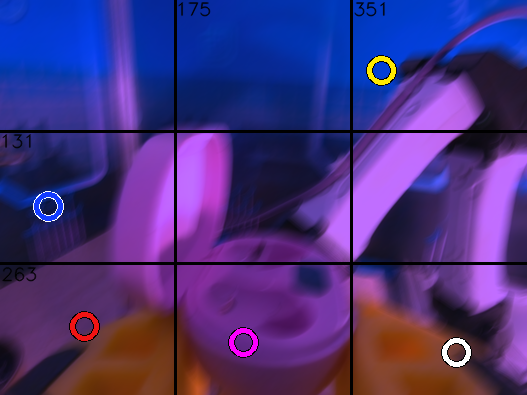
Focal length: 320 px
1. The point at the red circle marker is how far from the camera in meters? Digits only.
0.517
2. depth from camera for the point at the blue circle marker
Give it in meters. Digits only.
0.679
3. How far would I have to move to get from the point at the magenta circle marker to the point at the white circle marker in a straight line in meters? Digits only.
0.045
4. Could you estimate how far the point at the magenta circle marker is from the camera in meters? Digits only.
0.069
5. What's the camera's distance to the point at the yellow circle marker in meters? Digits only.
0.661
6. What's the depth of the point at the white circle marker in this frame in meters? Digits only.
0.067
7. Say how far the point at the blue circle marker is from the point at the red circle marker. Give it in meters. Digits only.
0.302
